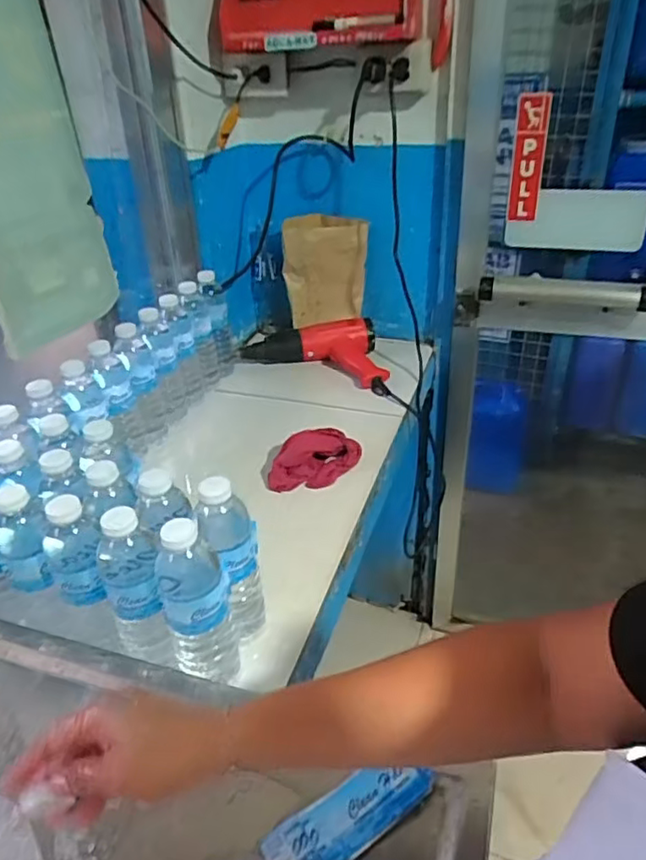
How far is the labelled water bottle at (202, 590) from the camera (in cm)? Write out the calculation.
Opposite edges: (179, 518), (212, 681)
True size ~ 15.9 cm
Size in pixels = sqrt((212 - 179)**2 + (681 - 518)**2) = 166 px
Focal length ~ 600 px
Depth = focal length * true size / size in pixels = 600 * 15.9 / 166 = 57.5 cm
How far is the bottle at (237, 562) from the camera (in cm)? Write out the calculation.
Opposite edges: (205, 478), (261, 630)
True size ~ 16.7 cm
Size in pixels = sqrt((261 - 205)**2 + (630 - 478)**2) = 162 px
Depth = focal length * true size / size in pixels = 600 * 16.7 / 162 = 61.9 cm
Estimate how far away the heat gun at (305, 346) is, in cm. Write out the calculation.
Opposite edges: (243, 346), (387, 380)
True size ~ 28.9 cm
Size in pixels = sqrt((387 - 243)**2 + (380 - 346)**2) = 148 px
Depth = focal length * true size / size in pixels = 600 * 28.9 / 148 = 117.2 cm
